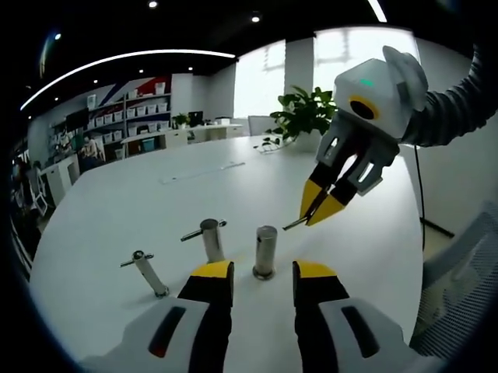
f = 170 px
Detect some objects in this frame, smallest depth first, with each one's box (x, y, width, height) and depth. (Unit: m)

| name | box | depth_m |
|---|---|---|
| metal cylinder | [132, 250, 37, 48] | 0.124 |
| metal cylinder | [200, 218, 25, 45] | 0.150 |
| metal cylinder | [253, 225, 25, 55] | 0.164 |
| green potted plant | [261, 85, 75, 67] | 0.721 |
| green potted plant | [172, 113, 18, 16] | 2.826 |
| white storage bin | [126, 108, 9, 10] | 3.265 |
| white storage bin | [136, 106, 10, 11] | 3.474 |
| white storage bin | [155, 82, 11, 13] | 3.672 |
| white storage bin | [157, 103, 10, 10] | 3.946 |

